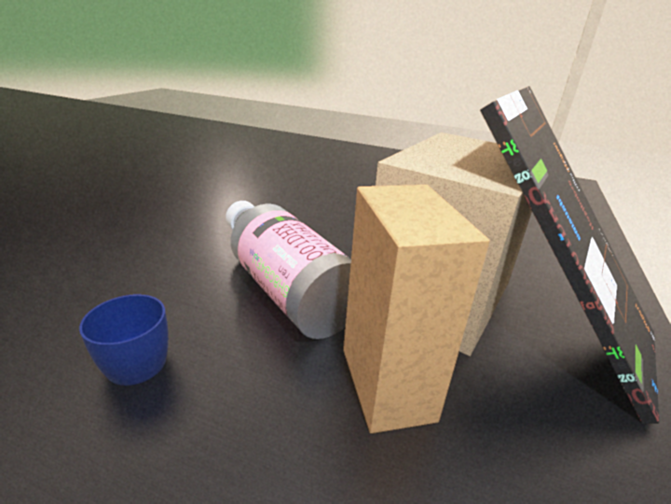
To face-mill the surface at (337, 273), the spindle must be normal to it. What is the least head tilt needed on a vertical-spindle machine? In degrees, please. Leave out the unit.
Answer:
90
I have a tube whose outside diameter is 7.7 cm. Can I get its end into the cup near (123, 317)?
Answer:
Nope
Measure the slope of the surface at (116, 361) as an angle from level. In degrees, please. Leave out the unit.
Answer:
86
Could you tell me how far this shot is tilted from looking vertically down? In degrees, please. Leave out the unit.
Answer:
60
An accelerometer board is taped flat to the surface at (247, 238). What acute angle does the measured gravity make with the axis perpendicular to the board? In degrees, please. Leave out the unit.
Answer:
57
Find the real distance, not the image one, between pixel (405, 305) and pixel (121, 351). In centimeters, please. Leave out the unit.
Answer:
15.9
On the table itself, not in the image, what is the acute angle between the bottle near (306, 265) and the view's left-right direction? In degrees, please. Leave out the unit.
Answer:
55
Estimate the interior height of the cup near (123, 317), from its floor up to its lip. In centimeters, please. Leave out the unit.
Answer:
3.1
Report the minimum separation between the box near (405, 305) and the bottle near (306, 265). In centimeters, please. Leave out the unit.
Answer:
1.7
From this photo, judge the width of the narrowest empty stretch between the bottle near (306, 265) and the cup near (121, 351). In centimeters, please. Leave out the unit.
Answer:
7.0
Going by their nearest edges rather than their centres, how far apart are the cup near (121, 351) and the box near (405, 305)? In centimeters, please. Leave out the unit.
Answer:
11.2
